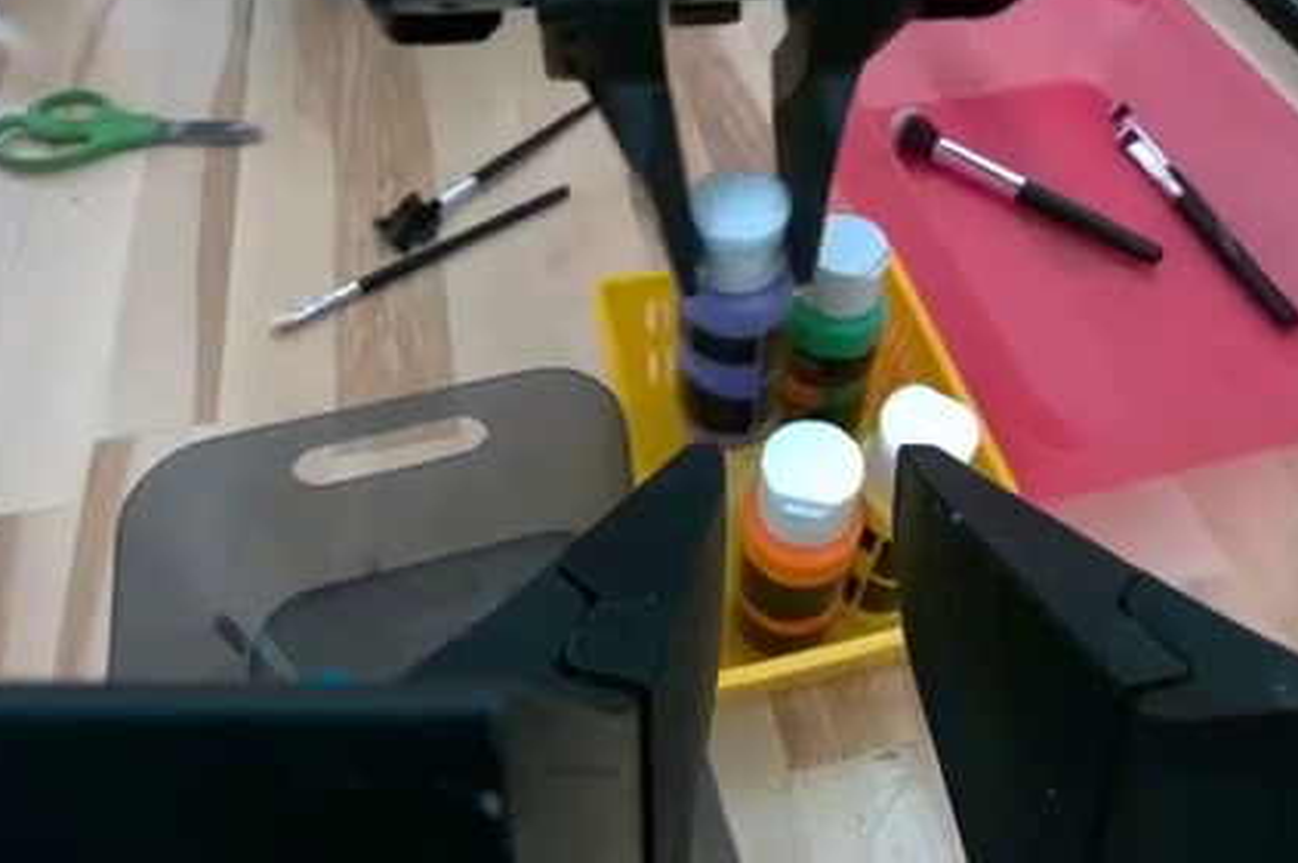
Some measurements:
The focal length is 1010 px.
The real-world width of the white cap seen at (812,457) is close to 1 inch.
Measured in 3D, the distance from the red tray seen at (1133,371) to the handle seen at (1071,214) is 3 inches.
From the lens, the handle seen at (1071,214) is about 18 inches away.
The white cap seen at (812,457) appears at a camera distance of 10 inches.
